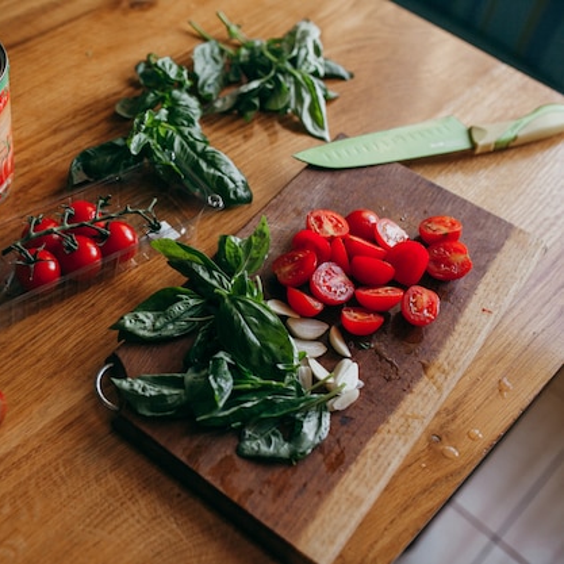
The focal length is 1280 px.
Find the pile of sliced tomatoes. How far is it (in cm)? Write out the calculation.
Location: (369, 267)
Endpoints: (273, 272), (471, 261)
Size in pixels = √((471 − 273)² + (272 − 261)²) = 198 px
True size ≈ 11.9 cm
Distance = focal length × true size ÷ size in pixels = 1280 × 11.9 ÷ 198 = 76.9 cm
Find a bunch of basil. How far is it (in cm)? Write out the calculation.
Location: (213, 94)
Endpoints: (69, 180), (321, 53)
Size in pixels = √((321 − 69)² + (180 − 53)²) = 282 px
True size ≈ 19.4 cm
Distance = focal length × true size ÷ size in pixels = 1280 × 19.4 ÷ 282 = 88.1 cm
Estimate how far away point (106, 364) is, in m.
0.735
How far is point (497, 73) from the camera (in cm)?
94.2
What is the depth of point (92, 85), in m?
0.901
